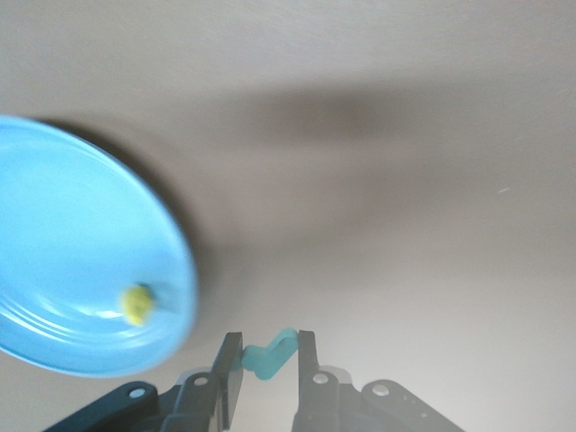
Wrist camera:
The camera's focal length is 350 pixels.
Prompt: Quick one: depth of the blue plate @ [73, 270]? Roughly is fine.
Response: about 252 millimeters

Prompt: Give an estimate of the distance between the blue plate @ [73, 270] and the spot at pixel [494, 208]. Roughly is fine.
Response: about 289 millimeters

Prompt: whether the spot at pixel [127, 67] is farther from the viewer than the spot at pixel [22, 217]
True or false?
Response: false

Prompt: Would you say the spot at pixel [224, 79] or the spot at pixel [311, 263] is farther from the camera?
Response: the spot at pixel [311, 263]

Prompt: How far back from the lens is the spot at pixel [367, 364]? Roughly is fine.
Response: about 276 millimeters

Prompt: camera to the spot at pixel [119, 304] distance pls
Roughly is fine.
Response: about 261 millimeters

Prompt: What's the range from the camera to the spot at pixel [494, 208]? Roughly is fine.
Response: about 211 millimeters

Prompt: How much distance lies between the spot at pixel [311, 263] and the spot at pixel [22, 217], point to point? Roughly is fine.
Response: about 199 millimeters

